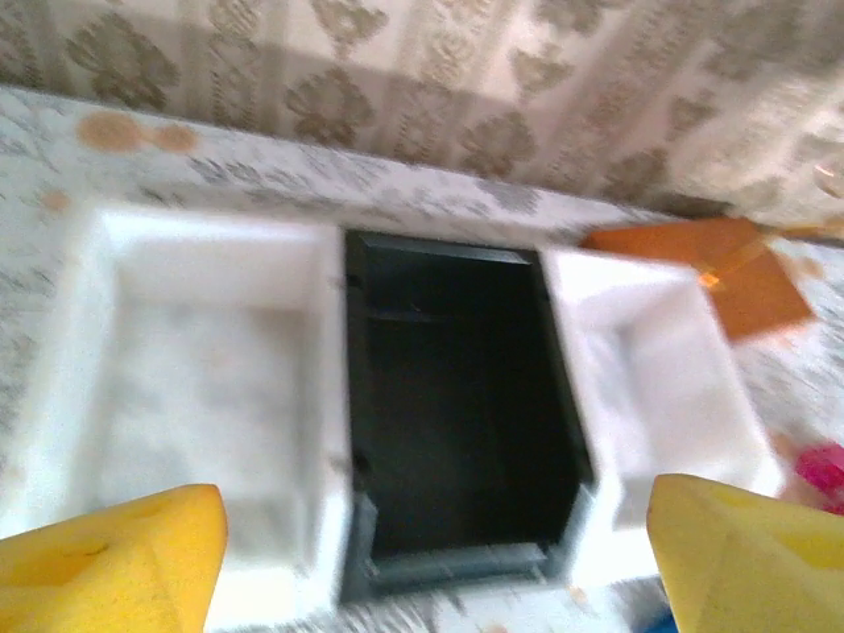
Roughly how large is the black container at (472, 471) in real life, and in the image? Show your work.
Actual span ≈ 17.5 cm
Edge pixels: (466, 582), (470, 246)
Apparent span = √((470 − 466)² + (582 − 246)²) = 336 px
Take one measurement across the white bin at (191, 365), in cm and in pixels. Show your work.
Actual span ≈ 12.1 cm
Edge pixels: (29, 395), (348, 438)
Apparent span = √((348 − 29)² + (438 − 395)²) = 322 px
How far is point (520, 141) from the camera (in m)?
0.432
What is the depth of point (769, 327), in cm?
44.2
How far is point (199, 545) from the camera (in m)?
0.085
